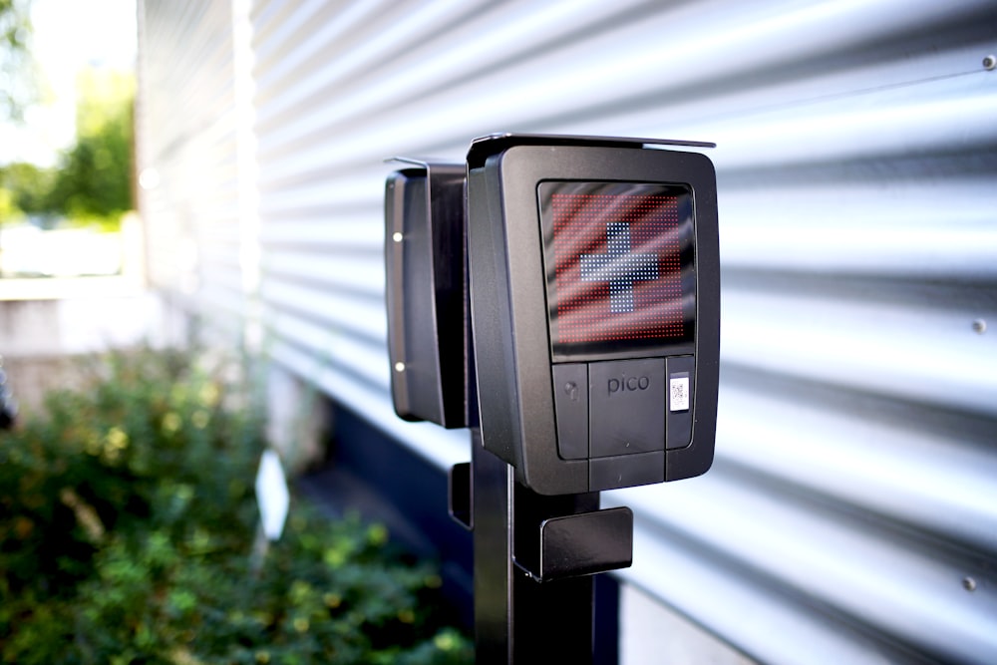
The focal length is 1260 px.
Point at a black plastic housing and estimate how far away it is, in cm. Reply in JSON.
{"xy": [526, 302], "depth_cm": 98.0}
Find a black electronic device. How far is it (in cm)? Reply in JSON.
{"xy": [595, 308], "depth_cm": 100.3}
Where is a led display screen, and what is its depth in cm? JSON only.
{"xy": [617, 267], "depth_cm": 100.3}
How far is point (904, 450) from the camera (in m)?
1.22
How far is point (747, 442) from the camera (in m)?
1.42
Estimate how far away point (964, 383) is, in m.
1.15
